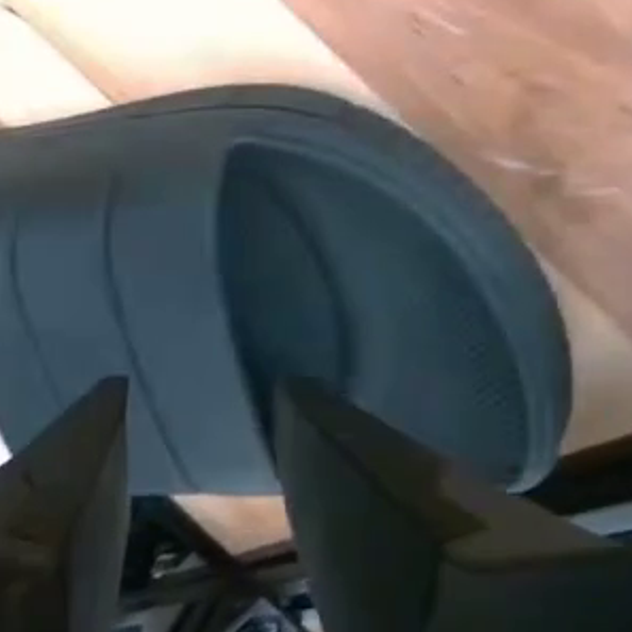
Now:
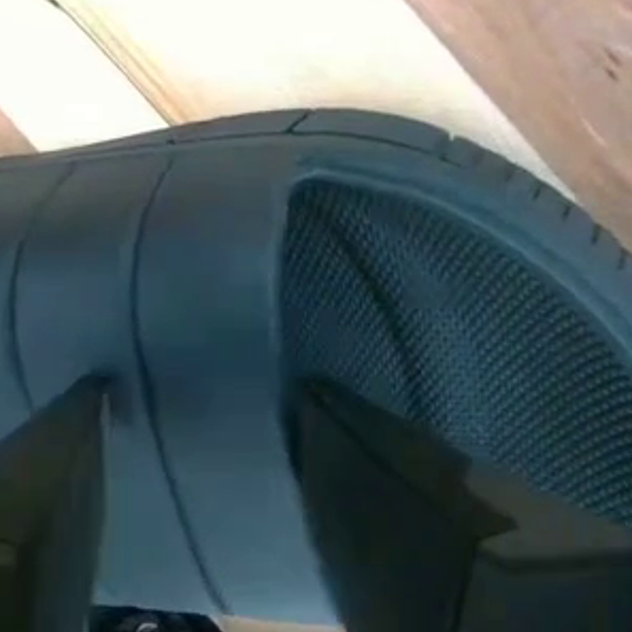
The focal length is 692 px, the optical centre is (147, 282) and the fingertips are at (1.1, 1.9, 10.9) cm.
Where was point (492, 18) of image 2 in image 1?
out of view
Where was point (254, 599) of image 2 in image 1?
[217, 480]
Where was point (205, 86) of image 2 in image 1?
[130, 64]
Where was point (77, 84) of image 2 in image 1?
[32, 71]
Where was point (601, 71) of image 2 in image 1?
[410, 30]
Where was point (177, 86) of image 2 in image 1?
[110, 66]
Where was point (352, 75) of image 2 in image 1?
[240, 48]
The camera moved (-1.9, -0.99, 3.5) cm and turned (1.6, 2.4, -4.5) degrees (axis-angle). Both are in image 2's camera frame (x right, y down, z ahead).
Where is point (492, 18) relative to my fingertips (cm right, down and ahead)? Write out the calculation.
Same point in image 1: out of view, so can't triangulate
Estimated depth ≈ 10.8 cm
Right of the camera = (x − centre x) × depth / focal length = (492 − 147) × 10.8 / 692 = 5.4 cm
Down from the camera = (y − centre y) × depth / focal length = (18 − 282) × 10.8 / 692 = -4.1 cm
From the fingertips = (right, down, depth) − fingertips = (5.4, -4.1, 10.8) − (1.1, 1.9, 10.9) = (4.3, -6.0, -0.1) cm
Between the fingers? no
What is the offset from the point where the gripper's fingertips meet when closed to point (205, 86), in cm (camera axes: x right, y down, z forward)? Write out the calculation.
Same point in image 1: (130, 64)
Lens distortion: small
Corrected for the turn = (130, 64) rotated by (-1.6, -2.4, 4.5) degrees = (118, 83)
Parallax in x = 118 − 205 = -87 px
Pixels from centre = 118 − 147 = -29 px
Depth = (focal length × move right − pixels from centre × move ahead) / parallax = (692 × (-1.9) − (-29) × 3.5) / (-87) = (-1314.8 − (-101.5)) / (-87) = -1213.3 / (-87) = 13.9 cm
Right of the camera = (x − centre x) × depth / focal length = (205 − 147) × 13.9 / 692 = 1.2 cm
Down from the camera = (y − centre y) × depth / focal length = (86 − 282) × 13.9 / 692 = -3.9 cm
From the fingertips = (right, down, depth) − fingertips = (1.2, -3.9, 13.9) − (1.1, 1.9, 10.9) = (0.1, -5.8, 3.0) cm
Between the fingers? no
